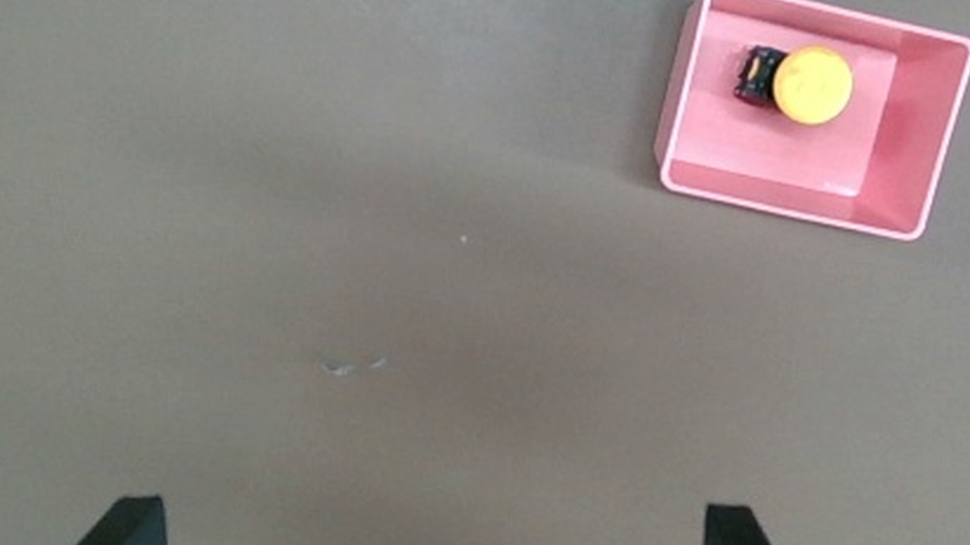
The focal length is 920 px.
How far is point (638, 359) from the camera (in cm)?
56.7
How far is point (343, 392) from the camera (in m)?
0.567
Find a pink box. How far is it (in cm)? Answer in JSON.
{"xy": [862, 168], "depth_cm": 54.5}
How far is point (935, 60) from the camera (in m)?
0.496
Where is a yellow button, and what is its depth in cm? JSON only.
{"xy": [815, 83], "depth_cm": 45.4}
